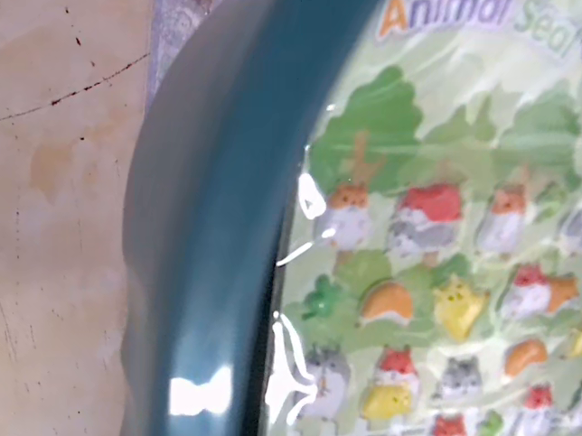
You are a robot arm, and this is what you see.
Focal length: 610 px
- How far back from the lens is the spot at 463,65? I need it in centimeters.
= 9.8
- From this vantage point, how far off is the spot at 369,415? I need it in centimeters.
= 10.6
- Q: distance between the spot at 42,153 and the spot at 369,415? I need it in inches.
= 6.0
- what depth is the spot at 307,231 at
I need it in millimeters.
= 95
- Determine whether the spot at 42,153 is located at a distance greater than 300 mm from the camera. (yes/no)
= no
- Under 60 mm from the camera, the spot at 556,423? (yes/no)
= no
